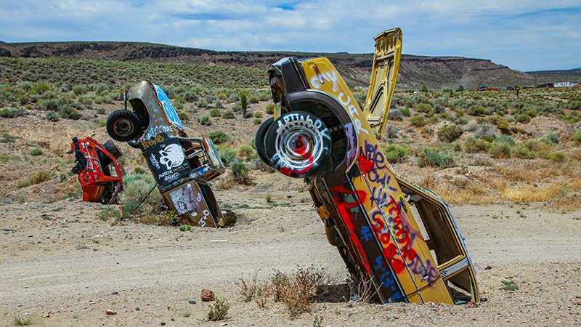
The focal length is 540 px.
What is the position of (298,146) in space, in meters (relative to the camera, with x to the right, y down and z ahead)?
(0.07, -0.16, 4.91)

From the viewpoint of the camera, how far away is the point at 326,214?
5488mm

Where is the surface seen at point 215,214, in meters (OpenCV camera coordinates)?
(-1.62, 1.10, 11.60)

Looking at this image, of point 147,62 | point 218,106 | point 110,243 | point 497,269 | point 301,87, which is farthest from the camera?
point 147,62

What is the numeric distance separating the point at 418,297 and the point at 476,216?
7.04 meters

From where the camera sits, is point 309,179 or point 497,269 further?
point 497,269

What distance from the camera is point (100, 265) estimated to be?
26.6 ft

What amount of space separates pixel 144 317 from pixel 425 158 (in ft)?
52.1

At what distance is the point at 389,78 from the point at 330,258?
3626 millimetres

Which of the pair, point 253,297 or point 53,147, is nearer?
point 253,297

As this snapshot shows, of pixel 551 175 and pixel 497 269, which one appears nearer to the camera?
pixel 497 269

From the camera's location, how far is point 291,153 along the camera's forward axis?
4867 mm

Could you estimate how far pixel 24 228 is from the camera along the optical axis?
10484 mm

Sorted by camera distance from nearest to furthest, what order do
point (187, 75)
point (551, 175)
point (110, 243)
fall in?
point (110, 243)
point (551, 175)
point (187, 75)

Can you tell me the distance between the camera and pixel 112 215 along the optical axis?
38.1ft

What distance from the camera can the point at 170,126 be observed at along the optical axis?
11328 millimetres

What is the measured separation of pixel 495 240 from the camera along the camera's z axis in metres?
9.62

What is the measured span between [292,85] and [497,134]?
2751 centimetres

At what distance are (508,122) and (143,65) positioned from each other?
137 feet

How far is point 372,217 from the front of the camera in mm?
5254

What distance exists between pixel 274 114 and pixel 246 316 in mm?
2086

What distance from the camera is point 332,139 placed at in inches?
207

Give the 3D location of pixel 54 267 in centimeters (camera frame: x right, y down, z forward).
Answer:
(-353, 156, 803)
